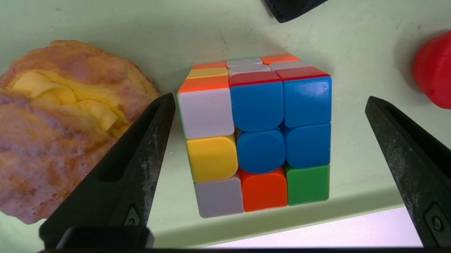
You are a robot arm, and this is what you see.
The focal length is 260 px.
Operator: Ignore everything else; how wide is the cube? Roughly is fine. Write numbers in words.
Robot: two centimetres
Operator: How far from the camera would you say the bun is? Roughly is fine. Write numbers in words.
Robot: nine centimetres
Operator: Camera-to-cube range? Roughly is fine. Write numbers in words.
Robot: ten centimetres
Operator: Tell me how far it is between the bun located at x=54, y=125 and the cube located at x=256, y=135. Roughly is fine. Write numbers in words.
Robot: seven centimetres
